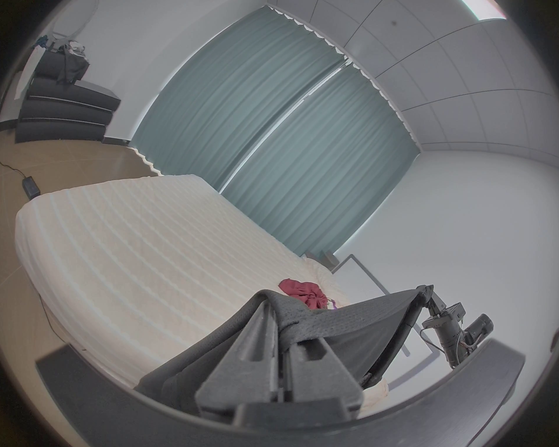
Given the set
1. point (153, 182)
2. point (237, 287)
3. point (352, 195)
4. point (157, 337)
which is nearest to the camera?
point (157, 337)

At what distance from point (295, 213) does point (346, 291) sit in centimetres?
112.0

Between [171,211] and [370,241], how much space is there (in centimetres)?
205.3

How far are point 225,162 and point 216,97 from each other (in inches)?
32.46

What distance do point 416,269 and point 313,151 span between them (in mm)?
1677

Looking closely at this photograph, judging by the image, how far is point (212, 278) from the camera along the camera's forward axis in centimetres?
58.2

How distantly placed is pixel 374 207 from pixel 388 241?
0.68 meters

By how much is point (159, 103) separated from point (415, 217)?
346.0cm

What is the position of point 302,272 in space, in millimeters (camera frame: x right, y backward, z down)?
(215, -1407, 470)

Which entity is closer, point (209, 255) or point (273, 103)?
point (209, 255)

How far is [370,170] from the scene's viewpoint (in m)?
1.84

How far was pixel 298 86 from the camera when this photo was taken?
144.3 cm

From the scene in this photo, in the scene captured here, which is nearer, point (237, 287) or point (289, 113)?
point (237, 287)

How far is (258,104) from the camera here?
58.62 inches

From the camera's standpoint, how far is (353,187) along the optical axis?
1907mm

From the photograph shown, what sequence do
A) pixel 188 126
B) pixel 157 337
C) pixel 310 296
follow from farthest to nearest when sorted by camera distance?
pixel 188 126 > pixel 310 296 > pixel 157 337

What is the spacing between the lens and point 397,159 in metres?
1.81

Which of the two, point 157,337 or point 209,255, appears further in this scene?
point 209,255

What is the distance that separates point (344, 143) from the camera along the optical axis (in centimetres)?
171.2

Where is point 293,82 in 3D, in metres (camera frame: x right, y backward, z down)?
(0.174, -1.420, -1.703)

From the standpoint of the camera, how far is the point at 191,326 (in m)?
0.36

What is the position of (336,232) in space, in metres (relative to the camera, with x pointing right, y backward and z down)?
(0.824, -2.104, 0.122)

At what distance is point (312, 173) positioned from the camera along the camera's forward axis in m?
1.81
